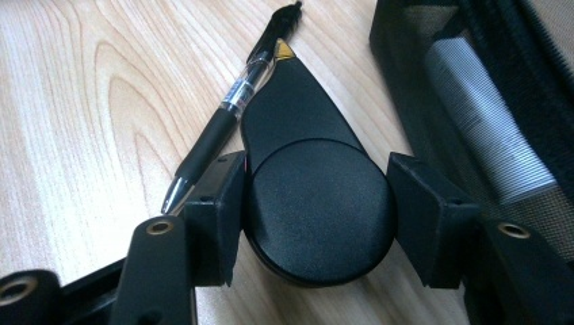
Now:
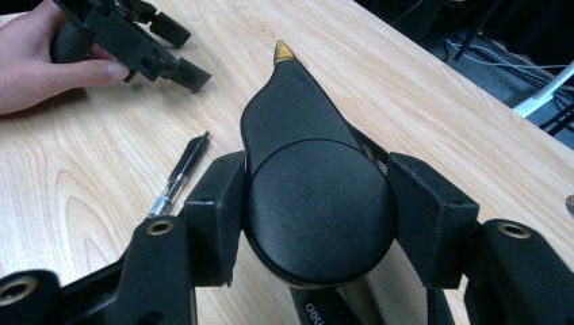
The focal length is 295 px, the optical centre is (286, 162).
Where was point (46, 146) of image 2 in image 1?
[81, 10]
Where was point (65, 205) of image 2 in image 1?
[107, 85]
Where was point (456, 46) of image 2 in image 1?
out of view
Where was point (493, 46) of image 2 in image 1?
out of view
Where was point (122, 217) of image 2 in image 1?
[183, 108]
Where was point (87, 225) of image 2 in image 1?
[136, 114]
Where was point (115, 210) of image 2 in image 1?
[174, 98]
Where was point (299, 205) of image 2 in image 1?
moved
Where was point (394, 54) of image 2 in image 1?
out of view
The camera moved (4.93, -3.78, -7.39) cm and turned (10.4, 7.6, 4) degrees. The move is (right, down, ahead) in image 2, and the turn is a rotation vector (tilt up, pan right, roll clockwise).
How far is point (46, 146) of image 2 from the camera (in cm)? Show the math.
Match in image 1: (81, 10)
Lens distortion: small
With the camera's turn undone = (81, 10) rotated by (-10.4, -7.6, -4) degrees = (26, 76)
Shift in y = 76 - 146 = -70 px
Pixels from centre = 76 - 162 = -86 px
Depth = (focal length × move down - pixels from centre × move ahead) / shift = (295 × (-3.78) - (-86) × (-7.39)) / (-70) = (-1115.1 - 635.54) / (-70) = -1750.64 / (-70) = 25.0 cm
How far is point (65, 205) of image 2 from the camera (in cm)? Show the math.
Match in image 1: (107, 85)
Lens distortion: small
With the camera's turn undone = (107, 85) rotated by (-10.4, -7.6, -4) degrees = (51, 150)
Shift in y = 150 - 205 = -55 px
Pixels from centre = 150 - 162 = -12 px
Depth = (focal length × move down - pixels from centre × move ahead) / shift = (295 × (-3.78) - (-12) × (-7.39)) / (-55) = (-1115.1 - 88.68) / (-55) = -1203.78 / (-55) = 21.9 cm
